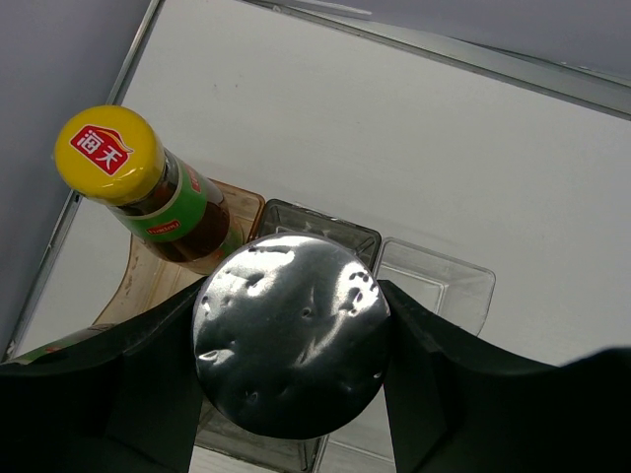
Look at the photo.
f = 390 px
depth order the silver-lidded jar @ x=287, y=345 vs the spot at pixel x=157, y=240 - farther - The spot at pixel x=157, y=240
the green-labelled bottle @ x=149, y=188 depth from viewpoint - 13 cm
lens-to-spot at pixel x=543, y=109 distance - 35 cm
the spot at pixel x=536, y=326 depth from viewpoint - 31 cm
the spot at pixel x=119, y=210-the spot at pixel x=403, y=116 closer to camera - The spot at pixel x=119, y=210
camera range to the spot at pixel x=188, y=56 - 34 cm
viewer distance to the spot at pixel x=359, y=329 - 11 cm
